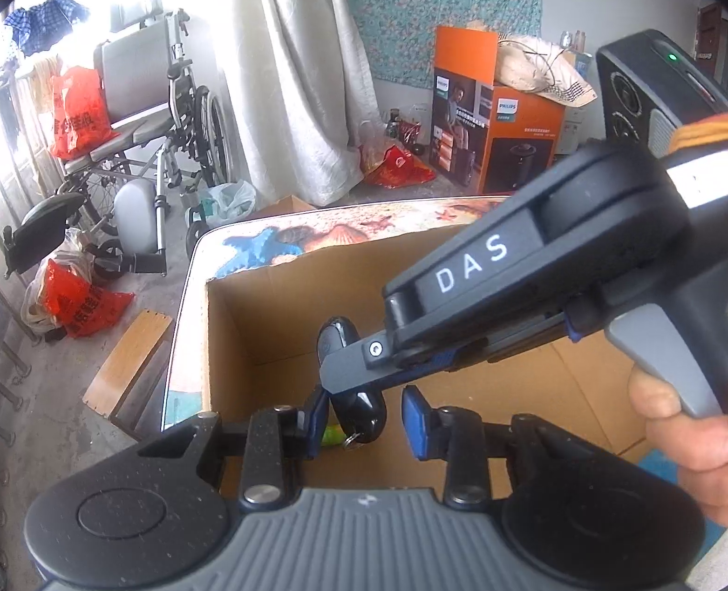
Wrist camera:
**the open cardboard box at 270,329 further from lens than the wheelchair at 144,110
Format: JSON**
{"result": false}

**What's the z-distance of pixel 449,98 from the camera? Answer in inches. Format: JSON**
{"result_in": 52.7}

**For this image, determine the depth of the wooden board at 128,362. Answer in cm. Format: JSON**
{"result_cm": 67.4}

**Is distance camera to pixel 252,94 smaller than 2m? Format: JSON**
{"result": true}

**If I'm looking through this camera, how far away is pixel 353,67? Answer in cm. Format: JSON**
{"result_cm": 105.3}

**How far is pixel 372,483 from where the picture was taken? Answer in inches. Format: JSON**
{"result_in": 9.6}

